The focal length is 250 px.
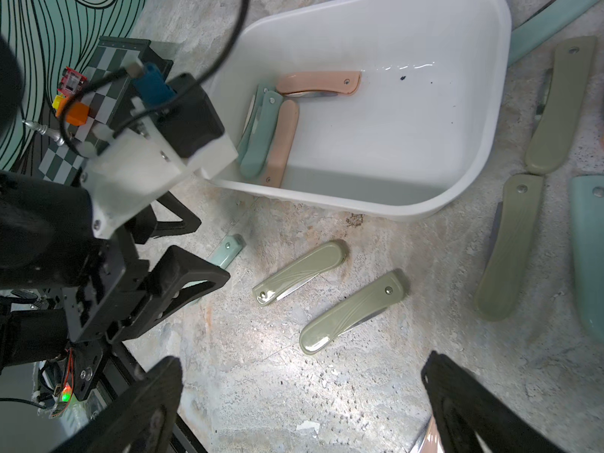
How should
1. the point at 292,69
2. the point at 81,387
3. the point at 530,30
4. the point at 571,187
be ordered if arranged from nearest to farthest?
1. the point at 571,187
2. the point at 530,30
3. the point at 292,69
4. the point at 81,387

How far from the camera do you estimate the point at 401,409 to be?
19.0 centimetres

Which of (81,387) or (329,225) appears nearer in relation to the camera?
(329,225)

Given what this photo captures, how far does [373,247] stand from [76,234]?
0.20 metres

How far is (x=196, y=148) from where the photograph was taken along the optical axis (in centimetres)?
14.0

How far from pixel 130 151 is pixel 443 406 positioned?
169 mm

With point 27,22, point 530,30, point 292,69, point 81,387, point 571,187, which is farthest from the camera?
point 27,22

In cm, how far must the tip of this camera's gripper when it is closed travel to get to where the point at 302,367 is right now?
14.4

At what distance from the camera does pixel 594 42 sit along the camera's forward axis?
18.1 cm

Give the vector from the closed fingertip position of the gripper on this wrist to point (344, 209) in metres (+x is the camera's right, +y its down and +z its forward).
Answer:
(0.030, -0.061, 0.082)

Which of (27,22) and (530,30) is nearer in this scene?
(530,30)

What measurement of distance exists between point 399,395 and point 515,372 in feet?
0.25

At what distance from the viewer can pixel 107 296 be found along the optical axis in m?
0.14

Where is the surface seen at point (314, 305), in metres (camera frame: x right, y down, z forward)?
(0.011, 0.066, 0.231)

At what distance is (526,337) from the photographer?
170 mm

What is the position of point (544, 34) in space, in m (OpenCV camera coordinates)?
(0.185, -0.137, 0.195)

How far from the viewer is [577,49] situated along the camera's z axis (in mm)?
184

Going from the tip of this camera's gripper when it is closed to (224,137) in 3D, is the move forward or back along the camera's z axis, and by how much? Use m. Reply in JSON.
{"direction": "forward", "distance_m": 0.052}

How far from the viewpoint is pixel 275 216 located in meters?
0.26

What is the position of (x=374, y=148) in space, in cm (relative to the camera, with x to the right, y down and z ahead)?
(6.6, -6.6, 23.2)

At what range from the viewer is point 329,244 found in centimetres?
22.6

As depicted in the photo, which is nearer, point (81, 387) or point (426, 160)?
point (426, 160)

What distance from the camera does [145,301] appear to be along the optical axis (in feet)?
0.52

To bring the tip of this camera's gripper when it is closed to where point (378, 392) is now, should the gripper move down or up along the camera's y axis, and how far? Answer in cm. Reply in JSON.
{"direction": "down", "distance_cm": 6.9}

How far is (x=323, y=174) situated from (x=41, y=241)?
0.660 ft

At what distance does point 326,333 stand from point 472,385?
0.15m

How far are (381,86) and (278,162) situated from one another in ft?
0.39
